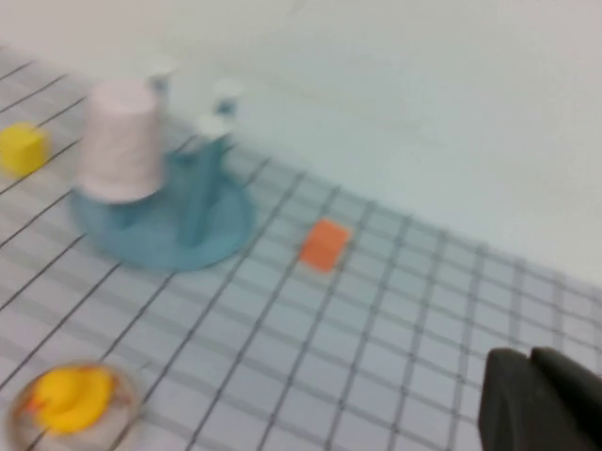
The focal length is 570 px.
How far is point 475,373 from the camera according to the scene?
545mm

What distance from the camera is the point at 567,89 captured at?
570 millimetres

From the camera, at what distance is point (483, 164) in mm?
643

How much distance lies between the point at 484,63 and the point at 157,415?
45.3 centimetres

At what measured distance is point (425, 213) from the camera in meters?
0.702

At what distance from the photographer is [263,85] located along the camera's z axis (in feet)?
2.187

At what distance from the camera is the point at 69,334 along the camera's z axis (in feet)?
1.531

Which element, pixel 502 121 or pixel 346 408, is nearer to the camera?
pixel 346 408

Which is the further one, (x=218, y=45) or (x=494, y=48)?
(x=218, y=45)

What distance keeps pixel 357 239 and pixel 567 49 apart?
0.281 meters

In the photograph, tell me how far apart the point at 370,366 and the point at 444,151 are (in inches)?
10.66

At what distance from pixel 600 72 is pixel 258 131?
0.373 metres

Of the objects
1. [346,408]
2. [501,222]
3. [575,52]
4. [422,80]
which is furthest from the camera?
[501,222]

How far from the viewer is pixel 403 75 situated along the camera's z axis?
61.0 centimetres

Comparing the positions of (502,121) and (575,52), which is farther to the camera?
(502,121)

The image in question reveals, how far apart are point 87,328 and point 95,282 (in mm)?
51

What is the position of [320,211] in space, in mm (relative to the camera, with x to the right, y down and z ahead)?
(31, -25, 666)

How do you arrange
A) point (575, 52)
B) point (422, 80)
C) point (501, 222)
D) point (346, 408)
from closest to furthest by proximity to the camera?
point (346, 408) → point (575, 52) → point (422, 80) → point (501, 222)

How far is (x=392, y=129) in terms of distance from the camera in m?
0.650

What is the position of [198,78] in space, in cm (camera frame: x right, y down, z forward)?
(-11.5, -18.8, 68.9)

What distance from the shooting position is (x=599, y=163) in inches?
23.78

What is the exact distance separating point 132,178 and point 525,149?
41.2 cm

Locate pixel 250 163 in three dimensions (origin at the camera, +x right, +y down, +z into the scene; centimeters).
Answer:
(-5.3, -8.7, 70.1)
